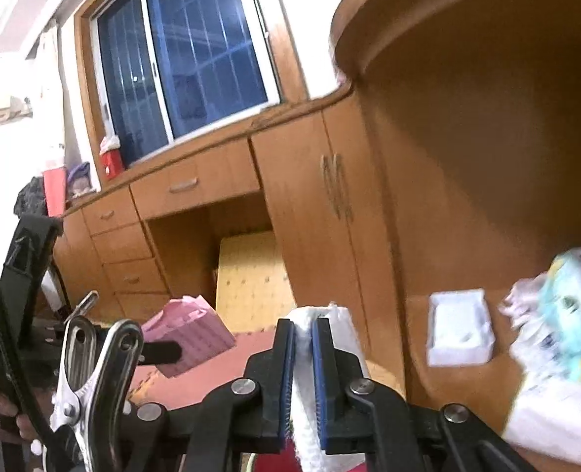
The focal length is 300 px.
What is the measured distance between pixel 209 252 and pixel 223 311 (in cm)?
32.1

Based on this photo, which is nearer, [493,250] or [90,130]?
[493,250]

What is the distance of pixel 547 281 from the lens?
238 millimetres

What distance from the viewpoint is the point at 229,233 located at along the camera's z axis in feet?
5.144

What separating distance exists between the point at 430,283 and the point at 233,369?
902mm

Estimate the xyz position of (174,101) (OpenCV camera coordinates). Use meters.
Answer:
(-0.714, -0.831, 1.661)

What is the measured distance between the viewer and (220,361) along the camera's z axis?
1.153 m

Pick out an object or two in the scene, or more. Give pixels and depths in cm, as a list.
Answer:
- white embossed paper (306, 429): 11.3 cm
- curved wooden shelf (468, 391): 25.0 cm
- white box (457, 334): 29.8 cm

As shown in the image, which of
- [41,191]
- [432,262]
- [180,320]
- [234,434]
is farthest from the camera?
[41,191]

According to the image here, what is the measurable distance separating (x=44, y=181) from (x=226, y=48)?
5.313 feet

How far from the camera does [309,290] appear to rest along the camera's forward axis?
952mm

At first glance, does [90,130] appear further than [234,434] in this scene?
Yes

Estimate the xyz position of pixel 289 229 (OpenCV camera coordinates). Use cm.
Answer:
(-0.4, -2.1, 91.5)

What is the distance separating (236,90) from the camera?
151.5 cm

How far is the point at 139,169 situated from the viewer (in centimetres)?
114.1

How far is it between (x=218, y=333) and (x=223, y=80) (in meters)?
1.607

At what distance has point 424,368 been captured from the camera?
305mm

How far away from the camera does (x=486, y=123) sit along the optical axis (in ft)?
1.058
